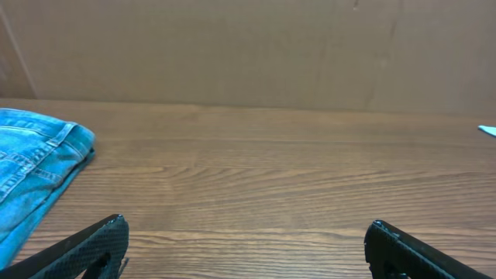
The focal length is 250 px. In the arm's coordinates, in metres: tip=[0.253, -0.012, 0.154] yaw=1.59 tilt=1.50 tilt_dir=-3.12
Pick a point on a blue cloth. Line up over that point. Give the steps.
Blue cloth: at (47, 152)
Spot straight below the gripper: below the image
Offset right in the image ≈ -0.247 m
Offset up in the image ≈ 0.198 m
Image right, in the arm's axes = (cos(yaw), sin(yaw)) = (cos(1.59), sin(1.59)) = (-0.019, 1.000)
Image up, in the arm's axes = (-sin(yaw), cos(yaw)) = (-1.000, -0.019)
Move = offset right · image right + offset up · image up = -0.247 · (-0.019, 1.000) + 0.198 · (-1.000, -0.019) = (-0.193, -0.251) m
Target = tip + move = (0.253, -0.012) + (-0.193, -0.251) = (0.060, -0.263) m
Length of the move = √((-0.193)² + (-0.251)²) = 0.317 m
Lined up already (within 0.02 m)? 0.317 ≥ 0.02, so no
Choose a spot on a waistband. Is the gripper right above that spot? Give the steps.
Waistband: at (60, 131)
Spot straight below the gripper: below the image
Offset right in the image ≈ -0.254 m
Offset up in the image ≈ 0.236 m
Image right, in the arm's axes = (cos(yaw), sin(yaw)) = (cos(1.59), sin(1.59)) = (-0.019, 1.000)
Image up, in the arm's axes = (-sin(yaw), cos(yaw)) = (-1.000, -0.019)
Move = offset right · image right + offset up · image up = -0.254 · (-0.019, 1.000) + 0.236 · (-1.000, -0.019) = (-0.231, -0.258) m
Target = tip + move = (0.253, -0.012) + (-0.231, -0.258) = (0.022, -0.270) m
Length of the move = √((-0.231)² + (-0.258)²) = 0.346 m
Lined up (within 0.02 m)? 0.346 ≥ 0.02, so no
